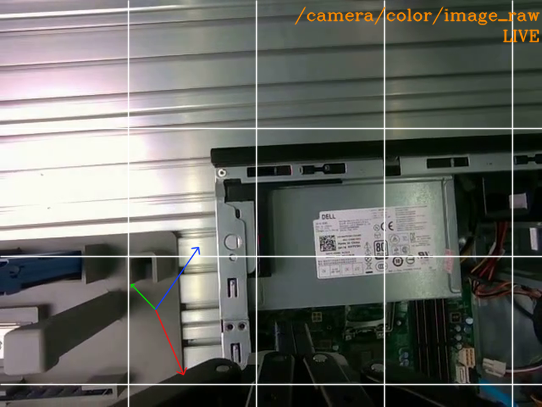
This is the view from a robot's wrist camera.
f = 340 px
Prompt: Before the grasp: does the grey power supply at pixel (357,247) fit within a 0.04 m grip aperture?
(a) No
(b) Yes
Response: a

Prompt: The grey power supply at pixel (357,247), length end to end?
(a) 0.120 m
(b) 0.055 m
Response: a

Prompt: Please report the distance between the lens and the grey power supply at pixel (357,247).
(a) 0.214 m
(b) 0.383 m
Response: a

